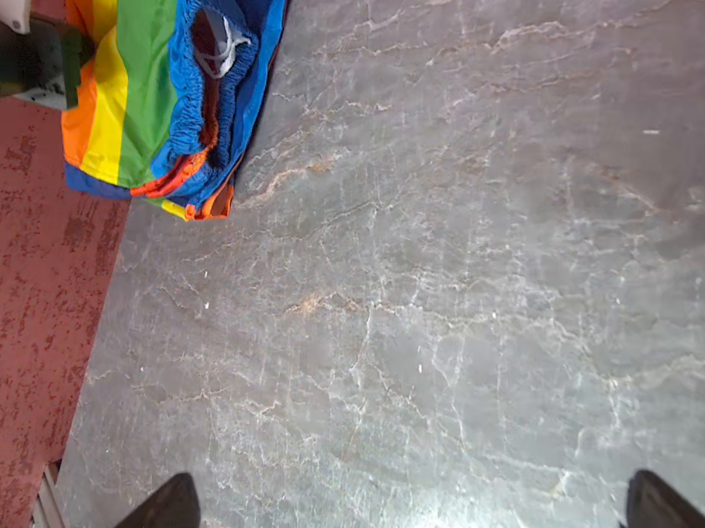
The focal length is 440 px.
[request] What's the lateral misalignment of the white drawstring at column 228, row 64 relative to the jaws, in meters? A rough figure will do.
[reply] Left 0.15 m.
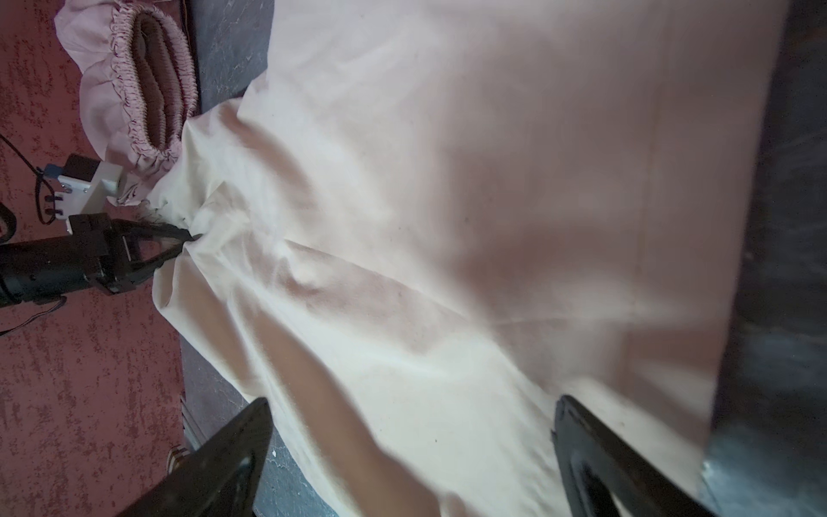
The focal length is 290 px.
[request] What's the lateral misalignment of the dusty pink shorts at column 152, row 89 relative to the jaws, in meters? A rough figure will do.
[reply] Left 0.29 m.
